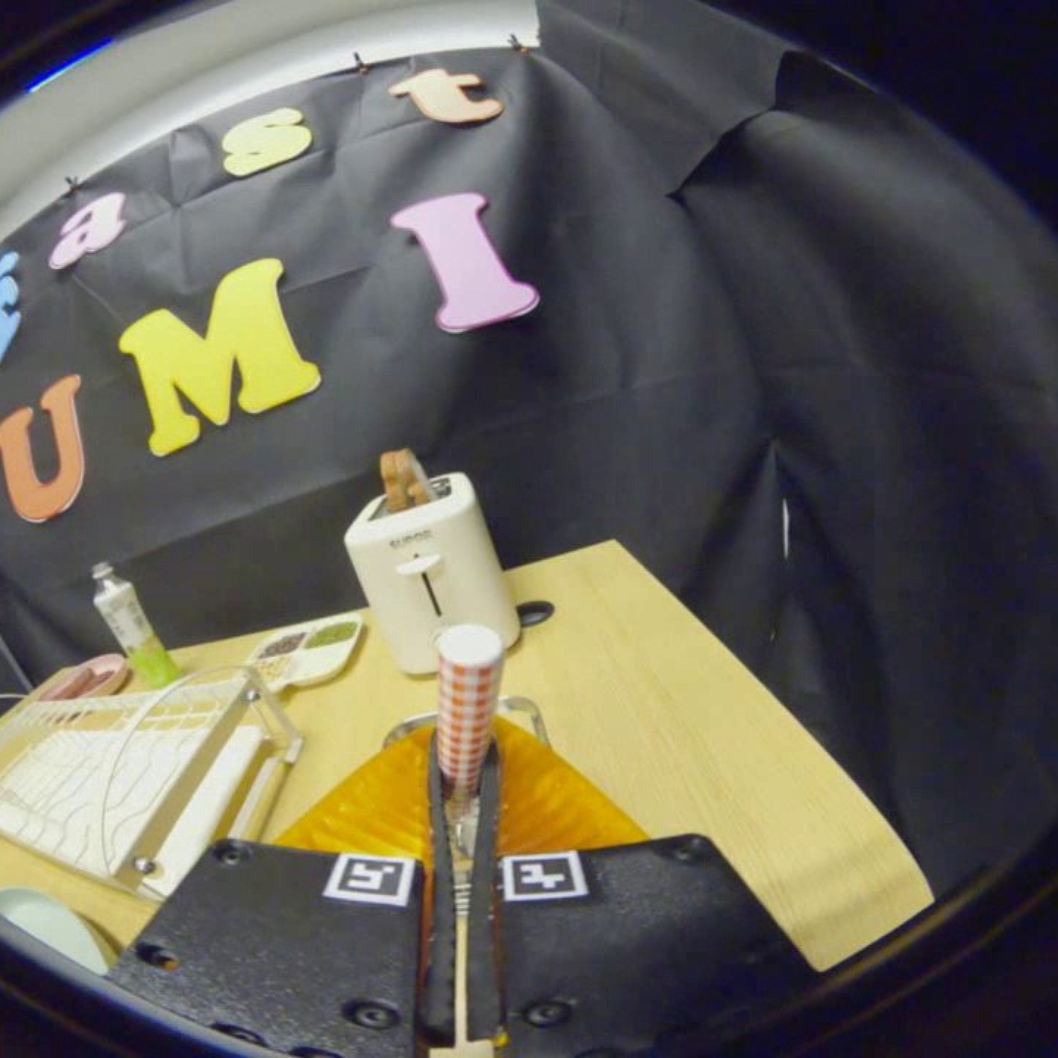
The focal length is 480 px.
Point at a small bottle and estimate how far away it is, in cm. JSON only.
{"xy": [115, 597], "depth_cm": 48.9}
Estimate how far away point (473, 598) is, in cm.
39.8
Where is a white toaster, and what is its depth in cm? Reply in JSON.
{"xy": [422, 553], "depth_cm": 38.5}
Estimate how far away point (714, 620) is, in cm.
78.8
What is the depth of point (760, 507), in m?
0.728
